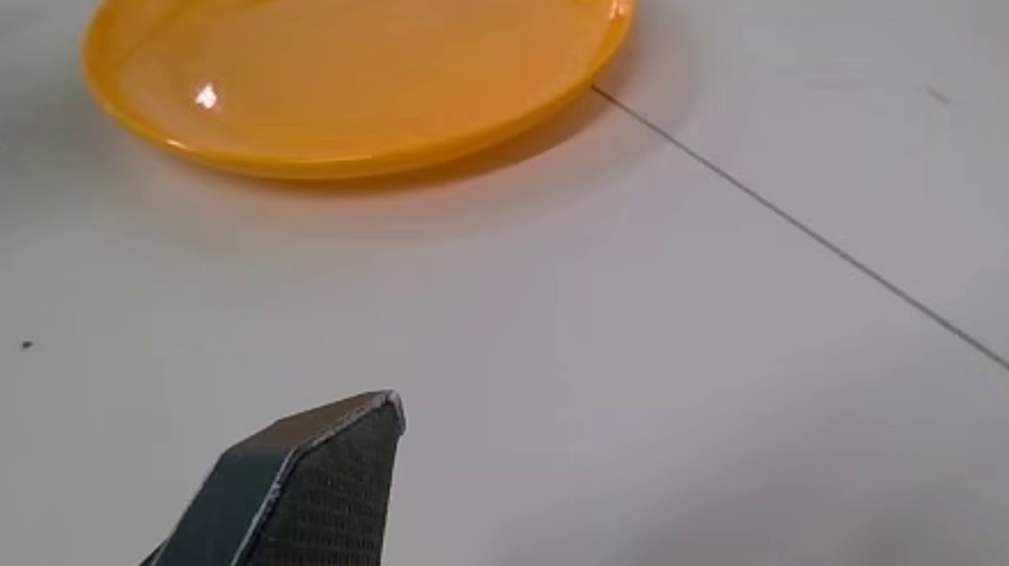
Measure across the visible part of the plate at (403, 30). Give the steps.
Actual size ≈ 19.5 cm
Edges: (83, 62), (630, 8)
Size in pixels = √((630 − 83)² + (62 − 8)²) = 550 px
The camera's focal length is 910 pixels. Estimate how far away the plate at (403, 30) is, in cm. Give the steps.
Depth = focal length × actual size / size in pixels = 910 × 19.5 / 550 = 32.3 cm
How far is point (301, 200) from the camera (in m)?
0.288
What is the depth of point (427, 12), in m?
0.357
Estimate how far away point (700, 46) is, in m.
0.348
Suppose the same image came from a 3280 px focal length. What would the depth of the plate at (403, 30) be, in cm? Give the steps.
Depth = focal length × actual size / size in pixels = 3280 × 19.5 / 550 = 116.3 cm
